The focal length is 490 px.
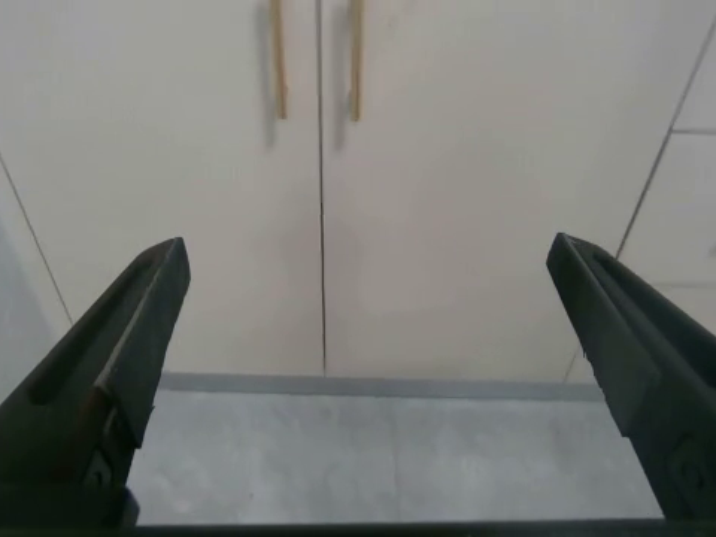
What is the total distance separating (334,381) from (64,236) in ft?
1.686

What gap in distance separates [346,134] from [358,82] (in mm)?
64

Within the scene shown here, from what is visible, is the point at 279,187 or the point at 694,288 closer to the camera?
the point at 279,187

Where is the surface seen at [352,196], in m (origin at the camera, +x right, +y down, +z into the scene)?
(-0.009, -0.092, 0.624)

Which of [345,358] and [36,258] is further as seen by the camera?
[345,358]

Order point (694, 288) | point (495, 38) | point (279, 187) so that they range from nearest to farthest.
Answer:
point (495, 38)
point (279, 187)
point (694, 288)

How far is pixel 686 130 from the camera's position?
1.940 ft

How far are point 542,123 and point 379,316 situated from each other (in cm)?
35.2

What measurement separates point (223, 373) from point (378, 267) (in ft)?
1.123

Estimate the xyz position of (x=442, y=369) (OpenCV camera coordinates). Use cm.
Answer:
(14.0, 17.1, 82.9)

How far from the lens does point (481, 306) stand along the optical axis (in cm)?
74.7

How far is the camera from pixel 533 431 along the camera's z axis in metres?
0.883

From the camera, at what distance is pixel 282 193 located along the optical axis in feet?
2.027

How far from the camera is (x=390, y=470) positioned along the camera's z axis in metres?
0.812

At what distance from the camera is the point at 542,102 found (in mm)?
562

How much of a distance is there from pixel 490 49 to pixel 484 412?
638 millimetres

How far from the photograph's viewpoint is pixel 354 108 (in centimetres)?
54.9

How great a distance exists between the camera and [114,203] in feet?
2.035

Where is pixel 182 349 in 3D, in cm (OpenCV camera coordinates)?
(-29.1, 13.4, 78.6)

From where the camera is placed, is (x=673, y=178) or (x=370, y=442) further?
(x=370, y=442)

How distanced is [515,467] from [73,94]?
2.771 ft

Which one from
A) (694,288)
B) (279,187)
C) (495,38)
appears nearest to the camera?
(495,38)

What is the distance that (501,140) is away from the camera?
1.928 feet
